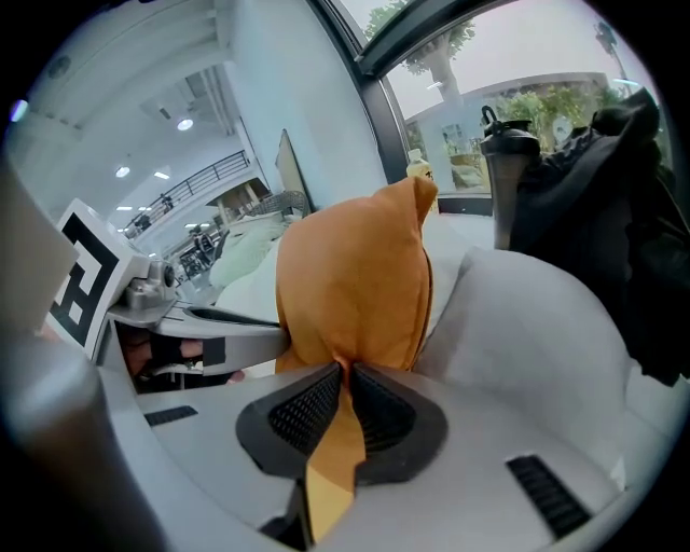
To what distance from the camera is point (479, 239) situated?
0.294 m

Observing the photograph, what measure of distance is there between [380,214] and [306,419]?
0.131 meters

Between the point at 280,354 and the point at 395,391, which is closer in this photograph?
the point at 395,391

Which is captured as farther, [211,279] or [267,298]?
[211,279]

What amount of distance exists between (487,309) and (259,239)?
1.788 ft

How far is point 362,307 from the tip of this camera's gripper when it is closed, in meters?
0.040

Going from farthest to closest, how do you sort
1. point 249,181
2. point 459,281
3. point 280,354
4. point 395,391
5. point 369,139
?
point 249,181 > point 369,139 > point 459,281 > point 280,354 > point 395,391

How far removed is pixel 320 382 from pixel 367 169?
68.5 cm

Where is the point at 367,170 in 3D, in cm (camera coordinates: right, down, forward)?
(8.5, -42.9, 55.2)

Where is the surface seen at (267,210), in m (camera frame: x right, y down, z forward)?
(-0.412, -0.379, 0.777)

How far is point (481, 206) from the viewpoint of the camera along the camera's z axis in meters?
0.368

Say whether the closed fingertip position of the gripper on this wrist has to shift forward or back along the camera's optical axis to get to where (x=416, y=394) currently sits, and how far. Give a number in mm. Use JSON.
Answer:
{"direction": "back", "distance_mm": 45}

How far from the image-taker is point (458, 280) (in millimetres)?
151

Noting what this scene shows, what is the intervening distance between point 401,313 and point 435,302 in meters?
0.081

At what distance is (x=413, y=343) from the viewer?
0.116 meters

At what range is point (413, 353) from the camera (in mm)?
117

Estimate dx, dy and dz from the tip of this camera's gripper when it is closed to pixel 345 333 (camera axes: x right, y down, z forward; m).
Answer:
(0.007, -0.017, 0.003)

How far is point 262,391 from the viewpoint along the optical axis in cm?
6.2

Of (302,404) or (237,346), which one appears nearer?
(302,404)

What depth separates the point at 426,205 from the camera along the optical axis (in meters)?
0.104

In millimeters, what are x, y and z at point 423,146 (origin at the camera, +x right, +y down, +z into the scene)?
(321, -559, 513)

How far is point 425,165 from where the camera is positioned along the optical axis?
1.033 feet

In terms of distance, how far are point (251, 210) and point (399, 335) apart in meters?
0.994

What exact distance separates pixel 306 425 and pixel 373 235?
4.70 inches

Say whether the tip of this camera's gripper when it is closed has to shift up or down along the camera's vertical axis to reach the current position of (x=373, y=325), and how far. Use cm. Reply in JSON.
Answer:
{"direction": "up", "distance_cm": 2.3}

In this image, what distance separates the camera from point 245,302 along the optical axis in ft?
1.274

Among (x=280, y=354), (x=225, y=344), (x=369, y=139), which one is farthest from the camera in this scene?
(x=369, y=139)
